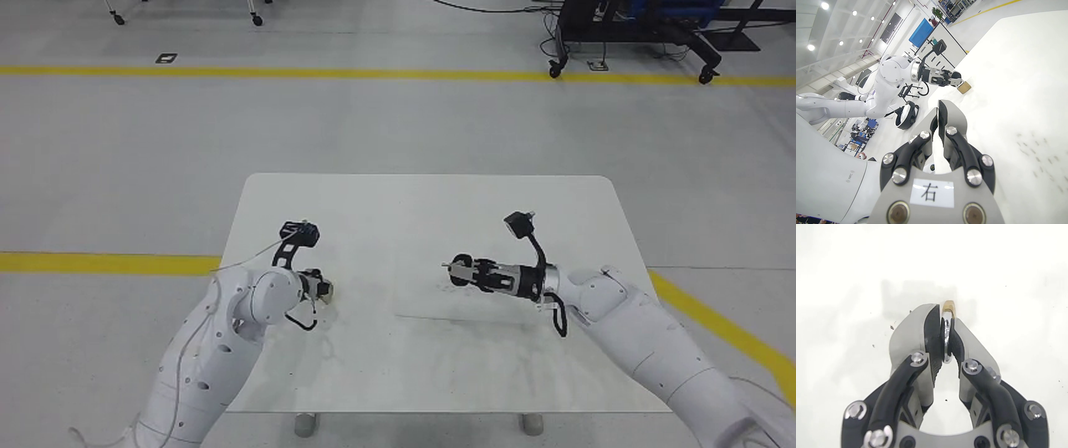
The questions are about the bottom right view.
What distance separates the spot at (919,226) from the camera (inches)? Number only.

6

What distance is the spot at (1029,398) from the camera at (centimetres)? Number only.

20

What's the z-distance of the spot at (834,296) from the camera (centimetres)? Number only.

16

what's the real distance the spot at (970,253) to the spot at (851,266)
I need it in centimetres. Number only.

11

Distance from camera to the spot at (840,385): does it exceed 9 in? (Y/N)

N

